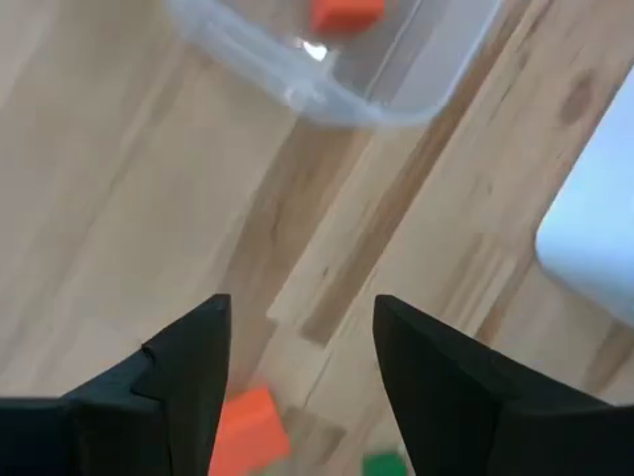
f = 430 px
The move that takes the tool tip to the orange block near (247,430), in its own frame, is 2.4cm left, 12.6cm down and 9.3cm forward.
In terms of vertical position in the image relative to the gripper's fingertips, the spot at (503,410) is further down.
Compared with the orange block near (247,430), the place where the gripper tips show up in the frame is higher.
